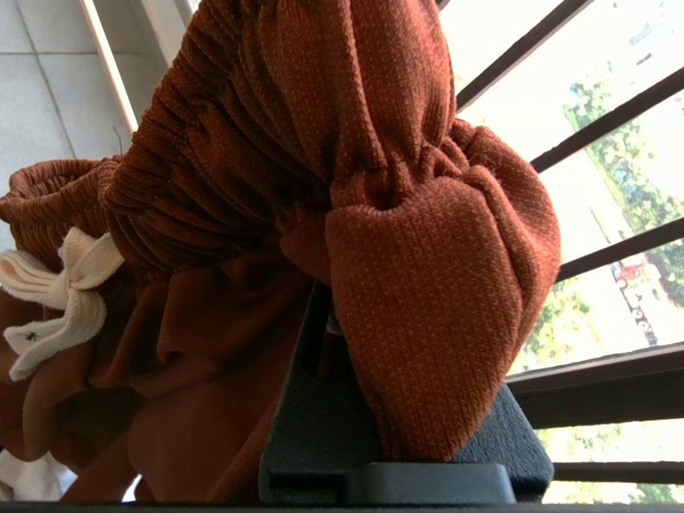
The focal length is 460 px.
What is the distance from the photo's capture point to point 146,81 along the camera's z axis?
3.802 ft

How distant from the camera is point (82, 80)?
1083 mm

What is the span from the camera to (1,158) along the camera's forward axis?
0.928m

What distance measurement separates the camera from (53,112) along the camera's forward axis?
1.018m

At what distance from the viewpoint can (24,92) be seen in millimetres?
1004

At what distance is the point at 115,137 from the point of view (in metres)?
1.065

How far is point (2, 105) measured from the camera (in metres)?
0.971
